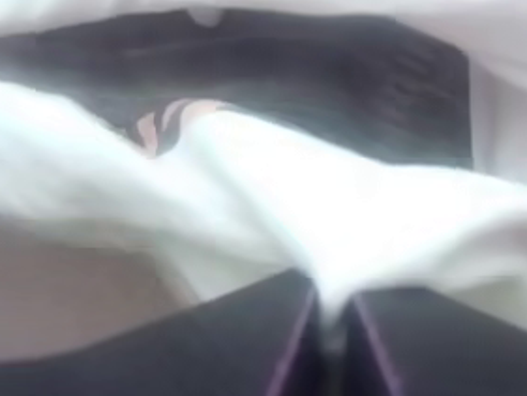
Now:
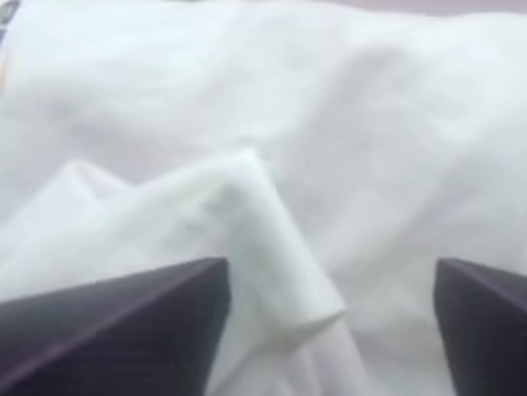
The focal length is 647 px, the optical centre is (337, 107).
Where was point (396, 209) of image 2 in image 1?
out of view
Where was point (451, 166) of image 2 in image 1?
out of view
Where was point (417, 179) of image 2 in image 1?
out of view
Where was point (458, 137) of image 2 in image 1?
out of view
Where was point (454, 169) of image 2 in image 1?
out of view
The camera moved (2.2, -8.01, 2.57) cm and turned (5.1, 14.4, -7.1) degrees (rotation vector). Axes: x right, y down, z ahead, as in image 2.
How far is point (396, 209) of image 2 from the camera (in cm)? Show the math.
Same point in image 1: out of view, so can't triangulate
Estimated depth ≈ 12.4 cm
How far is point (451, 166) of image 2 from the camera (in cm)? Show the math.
Same point in image 1: out of view, so can't triangulate
Estimated depth ≈ 12.1 cm
